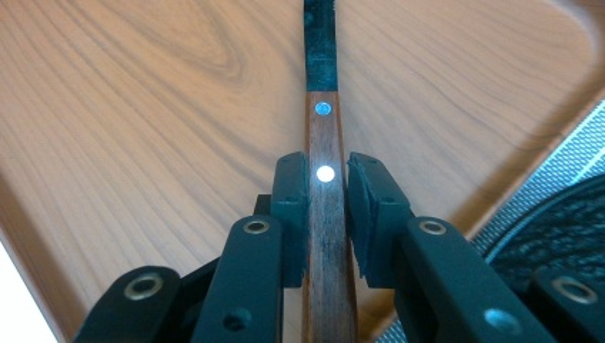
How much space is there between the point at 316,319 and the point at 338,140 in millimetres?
54

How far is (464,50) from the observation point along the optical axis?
145 millimetres

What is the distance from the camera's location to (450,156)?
0.131 metres

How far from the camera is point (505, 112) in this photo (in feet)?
0.443

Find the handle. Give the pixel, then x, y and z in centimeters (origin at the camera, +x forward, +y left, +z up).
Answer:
[326,215], at (9.3, -0.7, -1.3)

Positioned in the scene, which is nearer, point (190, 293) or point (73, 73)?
point (190, 293)

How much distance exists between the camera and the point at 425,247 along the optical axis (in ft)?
0.214

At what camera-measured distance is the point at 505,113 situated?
13.5cm

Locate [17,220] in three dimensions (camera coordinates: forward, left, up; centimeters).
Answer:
(13.5, 12.5, -2.1)

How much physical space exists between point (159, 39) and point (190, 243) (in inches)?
4.22

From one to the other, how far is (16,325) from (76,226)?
0.043m

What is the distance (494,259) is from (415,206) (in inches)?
1.33

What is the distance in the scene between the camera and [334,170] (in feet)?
0.323

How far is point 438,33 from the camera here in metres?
0.149

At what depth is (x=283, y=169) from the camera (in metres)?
0.094

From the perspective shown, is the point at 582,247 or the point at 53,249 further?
the point at 53,249

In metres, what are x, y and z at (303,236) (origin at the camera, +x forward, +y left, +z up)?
(0.080, -0.001, -0.016)

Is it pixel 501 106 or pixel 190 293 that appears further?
pixel 501 106
